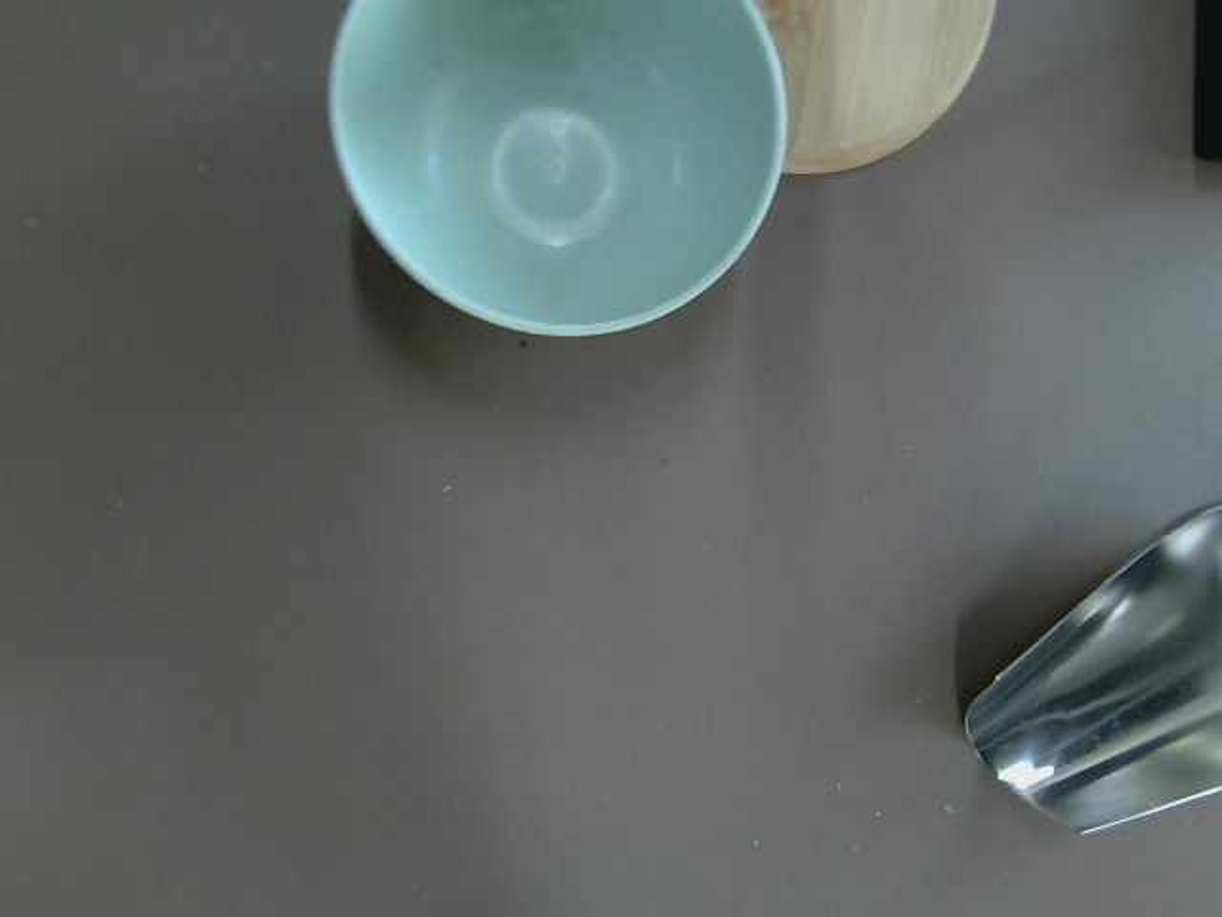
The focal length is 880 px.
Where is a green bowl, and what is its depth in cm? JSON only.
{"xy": [562, 163], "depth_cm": 30.9}
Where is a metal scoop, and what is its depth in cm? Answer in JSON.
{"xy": [1100, 725], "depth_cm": 31.9}
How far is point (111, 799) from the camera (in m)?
0.30
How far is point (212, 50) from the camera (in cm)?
30.1
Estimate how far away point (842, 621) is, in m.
0.33
